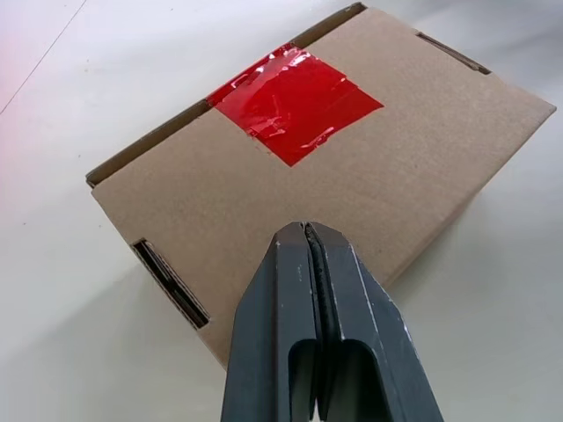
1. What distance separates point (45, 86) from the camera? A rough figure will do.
240 mm
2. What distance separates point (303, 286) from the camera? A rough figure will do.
65 mm
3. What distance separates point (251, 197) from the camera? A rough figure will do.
110 mm
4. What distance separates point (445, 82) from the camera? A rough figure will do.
131 mm
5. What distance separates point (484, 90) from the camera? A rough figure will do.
129 mm
